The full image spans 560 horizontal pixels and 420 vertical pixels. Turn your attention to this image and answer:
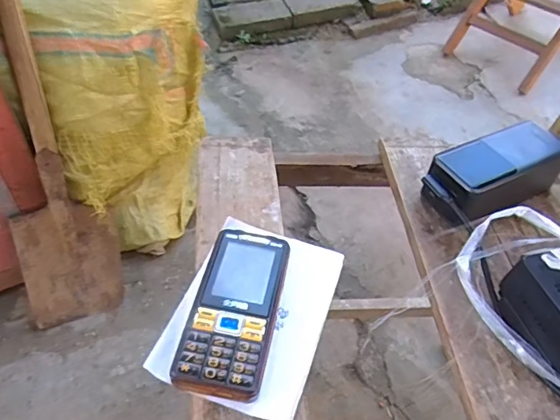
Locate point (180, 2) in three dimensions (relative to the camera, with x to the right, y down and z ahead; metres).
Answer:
(-0.161, -0.336, 0.799)

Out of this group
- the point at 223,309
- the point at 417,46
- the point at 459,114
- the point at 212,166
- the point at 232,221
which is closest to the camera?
the point at 223,309

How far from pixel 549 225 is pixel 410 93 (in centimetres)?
98.9

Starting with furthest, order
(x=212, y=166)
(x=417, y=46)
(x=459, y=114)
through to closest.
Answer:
(x=417, y=46) → (x=459, y=114) → (x=212, y=166)

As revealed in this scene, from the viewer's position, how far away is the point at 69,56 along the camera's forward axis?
679 mm

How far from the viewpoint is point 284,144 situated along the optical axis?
3.820 ft

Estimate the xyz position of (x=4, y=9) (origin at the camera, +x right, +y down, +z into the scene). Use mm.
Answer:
(-347, -252, 620)

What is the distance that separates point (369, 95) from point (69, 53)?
821 millimetres

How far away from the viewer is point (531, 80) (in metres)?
1.220

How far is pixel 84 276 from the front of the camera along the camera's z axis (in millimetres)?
843

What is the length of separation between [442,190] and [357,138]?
0.785 meters

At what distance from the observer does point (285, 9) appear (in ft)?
4.880

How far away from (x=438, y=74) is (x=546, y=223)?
1051mm

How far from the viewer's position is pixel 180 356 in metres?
0.320

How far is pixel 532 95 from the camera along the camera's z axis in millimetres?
1211

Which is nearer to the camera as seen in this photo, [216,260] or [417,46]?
[216,260]

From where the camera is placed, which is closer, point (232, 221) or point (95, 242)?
point (232, 221)

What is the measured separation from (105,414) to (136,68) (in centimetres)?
53.7

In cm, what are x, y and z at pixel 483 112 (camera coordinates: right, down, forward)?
(50.5, -24.2, 122.1)

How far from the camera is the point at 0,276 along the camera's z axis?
840 millimetres

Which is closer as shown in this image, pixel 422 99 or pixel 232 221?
pixel 232 221

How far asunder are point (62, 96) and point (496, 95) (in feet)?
3.376

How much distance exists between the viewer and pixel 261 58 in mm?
1420
